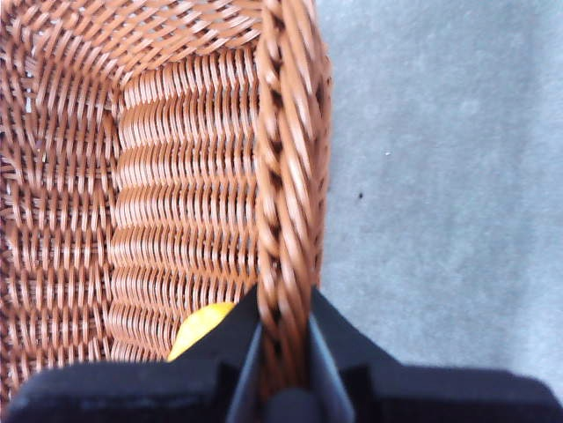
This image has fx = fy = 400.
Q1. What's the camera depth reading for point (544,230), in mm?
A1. Approximately 214mm.

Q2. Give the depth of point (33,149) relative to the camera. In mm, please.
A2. Approximately 238mm.

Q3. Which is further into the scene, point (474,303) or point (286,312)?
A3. Point (474,303).

